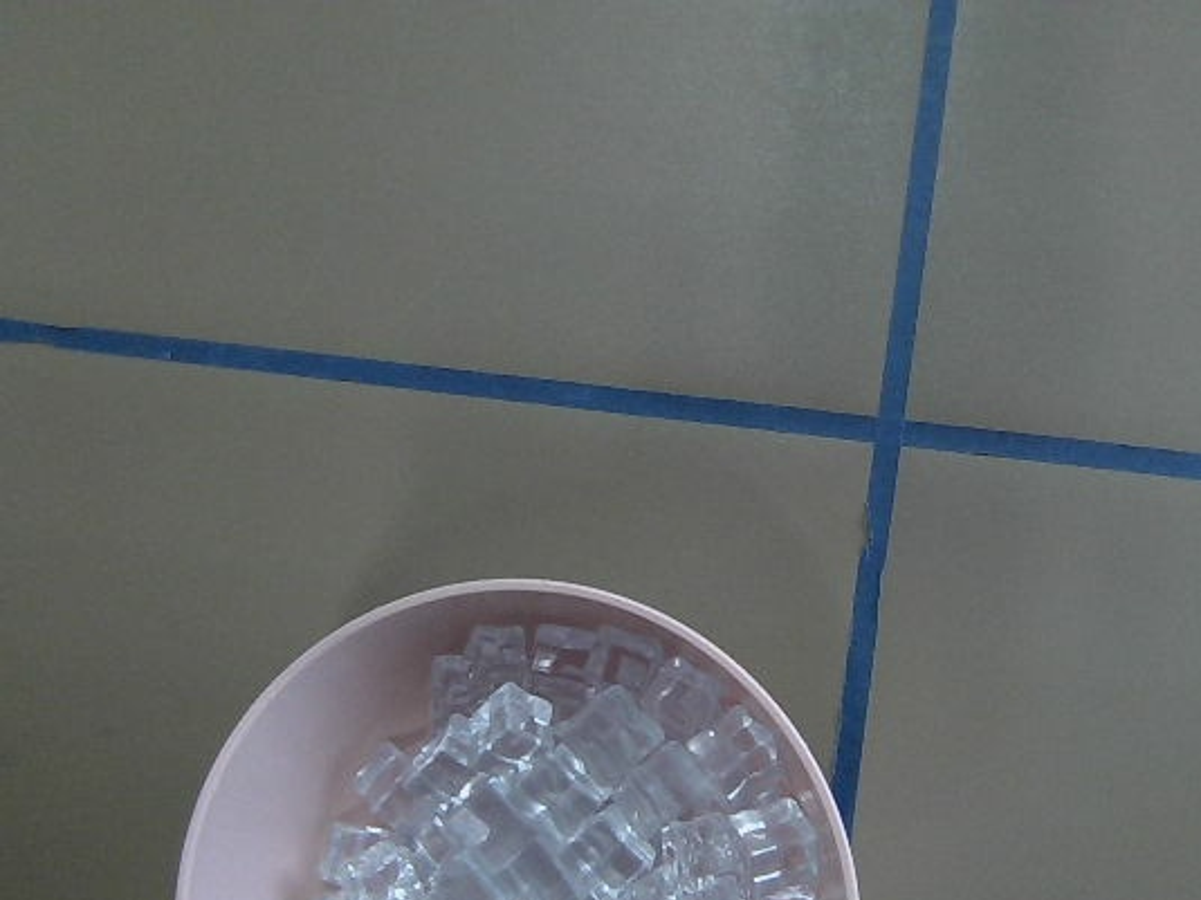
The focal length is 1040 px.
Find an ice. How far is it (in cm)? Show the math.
Position in the image: (611, 735)
Edge pixels: (584, 704), (634, 762)
Span in pixels = sqrt((634 - 584)**2 + (762 - 704)**2) = 77 px
Physical span ~ 2.5 cm
Depth = focal length * physical span / span in pixels = 1040 * 2.5 / 77 = 33.8 cm
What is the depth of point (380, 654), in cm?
33.3
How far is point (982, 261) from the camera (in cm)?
39.7
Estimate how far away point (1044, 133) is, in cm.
39.7
